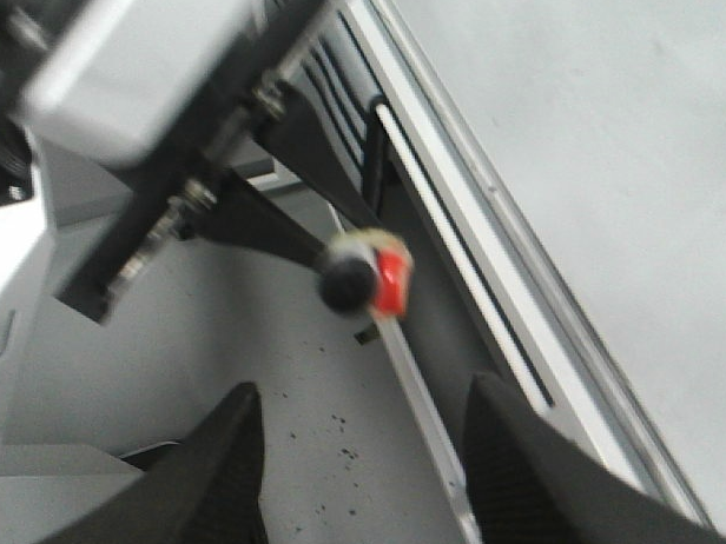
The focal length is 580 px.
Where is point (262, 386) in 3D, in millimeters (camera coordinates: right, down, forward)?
(-197, 225, 1137)

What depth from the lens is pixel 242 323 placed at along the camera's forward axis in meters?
1.20

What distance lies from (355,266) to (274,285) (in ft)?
3.73

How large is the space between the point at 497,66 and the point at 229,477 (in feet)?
0.89

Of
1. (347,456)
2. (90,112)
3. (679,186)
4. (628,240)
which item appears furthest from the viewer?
(347,456)

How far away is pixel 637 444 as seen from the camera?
0.900 feet

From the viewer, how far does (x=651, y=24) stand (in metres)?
0.20

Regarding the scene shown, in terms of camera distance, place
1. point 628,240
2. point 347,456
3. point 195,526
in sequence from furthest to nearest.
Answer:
1. point 347,456
2. point 628,240
3. point 195,526

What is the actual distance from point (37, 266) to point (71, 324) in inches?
32.97

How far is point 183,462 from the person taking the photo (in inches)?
3.22

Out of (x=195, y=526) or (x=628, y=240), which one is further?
(x=628, y=240)

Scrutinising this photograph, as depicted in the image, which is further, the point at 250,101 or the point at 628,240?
the point at 628,240

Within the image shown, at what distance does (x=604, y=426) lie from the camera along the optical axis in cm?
31.4

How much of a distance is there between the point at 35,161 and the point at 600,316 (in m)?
0.40

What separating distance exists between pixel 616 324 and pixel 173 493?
0.788 ft

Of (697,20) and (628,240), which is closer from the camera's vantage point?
(697,20)

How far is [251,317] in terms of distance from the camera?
1.21 meters

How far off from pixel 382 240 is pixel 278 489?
37.64 inches

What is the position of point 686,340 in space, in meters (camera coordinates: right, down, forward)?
(0.127, 0.027, 0.228)

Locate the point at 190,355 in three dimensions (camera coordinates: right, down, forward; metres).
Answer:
(-0.344, 0.166, 1.161)

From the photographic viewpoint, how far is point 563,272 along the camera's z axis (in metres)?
0.30

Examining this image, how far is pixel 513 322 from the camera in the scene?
0.36 metres

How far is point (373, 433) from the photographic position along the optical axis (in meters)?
1.10
